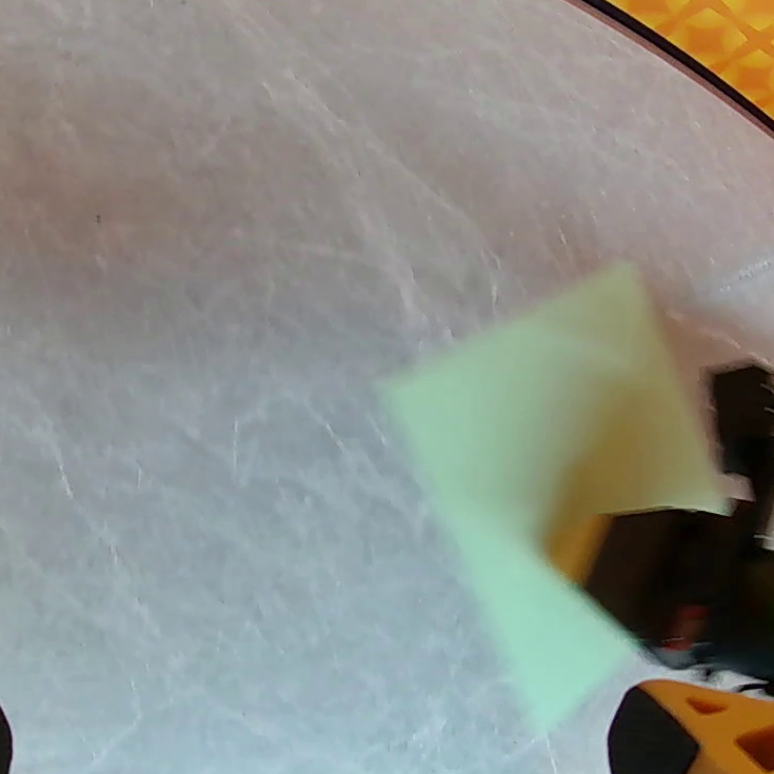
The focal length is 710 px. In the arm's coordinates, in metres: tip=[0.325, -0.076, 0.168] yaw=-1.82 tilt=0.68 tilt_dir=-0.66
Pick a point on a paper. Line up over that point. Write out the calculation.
Paper: pixel (561, 416)
Where the gripper would land: (109, 559)
Offset right in the picture ≈ 0.222 m
Offset up in the picture ≈ 0.060 m
Picture right, in the arm's axes = (cos(yaw), sin(yaw)) = (cos(-1.82), sin(-1.82)) = (-0.247, -0.969)
Picture up, in the arm's axes = (-sin(yaw), cos(yaw)) = (0.969, -0.247)
Move = offset right * picture right + offset up * picture up = 0.222 * (-0.247, -0.969) + 0.060 * (0.969, -0.247) = (0.003, -0.230) m
Goal = tip + move = (0.325, -0.076) + (0.003, -0.230) = (0.328, -0.306) m
Length of the move = sqrt(0.003^2 + (-0.230)^2) = 0.230 m
Already lined up (within 0.02 m)? 0.230 >= 0.02, so no
